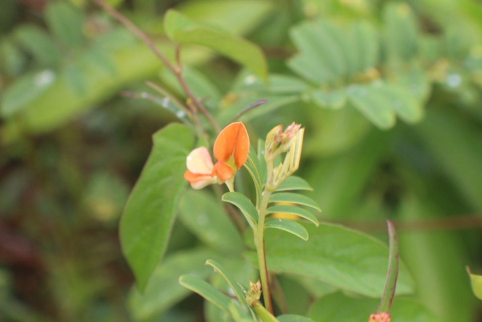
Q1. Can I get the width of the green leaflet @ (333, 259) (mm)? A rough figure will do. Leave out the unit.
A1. 16

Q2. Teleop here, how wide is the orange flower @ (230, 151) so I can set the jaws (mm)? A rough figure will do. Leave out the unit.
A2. 8

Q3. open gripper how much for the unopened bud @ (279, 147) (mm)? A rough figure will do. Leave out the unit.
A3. 8

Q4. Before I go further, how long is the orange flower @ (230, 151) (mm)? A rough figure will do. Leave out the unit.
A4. 14

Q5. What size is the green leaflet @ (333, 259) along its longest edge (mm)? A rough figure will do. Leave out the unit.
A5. 47

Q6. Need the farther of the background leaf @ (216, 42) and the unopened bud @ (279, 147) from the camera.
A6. background leaf

